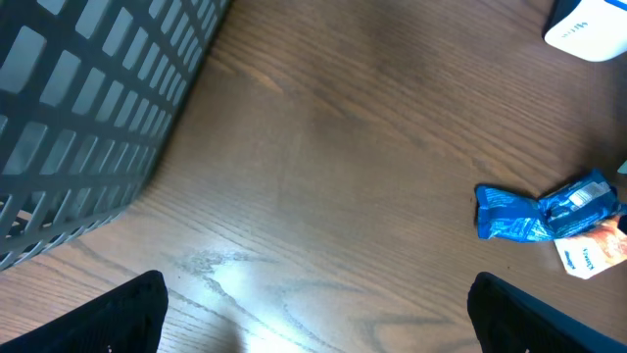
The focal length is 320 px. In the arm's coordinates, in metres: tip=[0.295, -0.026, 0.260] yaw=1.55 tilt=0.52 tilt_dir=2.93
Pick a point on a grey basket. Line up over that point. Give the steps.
Grey basket: at (101, 57)
Spot straight below the gripper: (288, 218)
Error right in the picture ≈ -0.111 m
Error up in the picture ≈ 0.103 m
Picture right, in the arm's axes = (cos(yaw), sin(yaw)) = (cos(1.55), sin(1.55)) = (0.021, 1.000)
Picture up, in the arm's axes = (-sin(yaw), cos(yaw)) = (-1.000, 0.021)
Move = error right * picture right + error up * picture up = -0.111 * (0.021, 1.000) + 0.103 * (-1.000, 0.021) = (-0.105, -0.109) m
Target = tip + move = (0.295, -0.026) + (-0.105, -0.109) = (0.190, -0.135) m
Distance to move = sqrt((-0.105)^2 + (-0.109)^2) = 0.151 m
Lined up before moving (within 0.02 m)? 0.151 >= 0.02, so no
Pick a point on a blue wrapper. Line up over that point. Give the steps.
Blue wrapper: at (516, 219)
Spot straight below the gripper: (288, 218)
Error right in the picture ≈ 0.264 m
Error up in the picture ≈ 0.001 m
Picture right, in the arm's axes = (cos(yaw), sin(yaw)) = (cos(1.55), sin(1.55)) = (0.021, 1.000)
Picture up, in the arm's axes = (-sin(yaw), cos(yaw)) = (-1.000, 0.021)
Move = error right * picture right + error up * picture up = 0.264 * (0.021, 1.000) + 0.001 * (-1.000, 0.021) = (0.005, 0.264) m
Target = tip + move = (0.295, -0.026) + (0.005, 0.264) = (0.300, 0.238) m
Distance to move = sqrt(0.005^2 + 0.264^2) = 0.264 m
Lined up before moving (within 0.02 m)? 0.264 >= 0.02, so no
